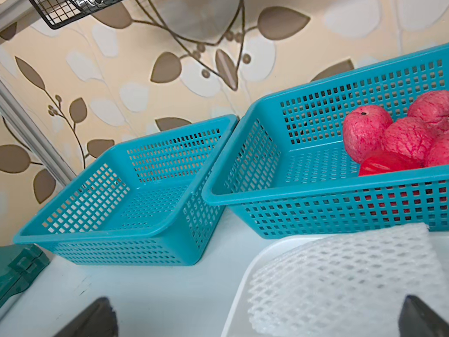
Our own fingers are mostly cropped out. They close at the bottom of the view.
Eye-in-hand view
Sideways, where's the bare round red-pink apple located at <367, 120> compared to the fingertips, in millimetres?
right by 156
What is the remaining forward travel for the fingers to reach the bare round red-pink apple located at <367, 120>, in millimetres? Number only.
310
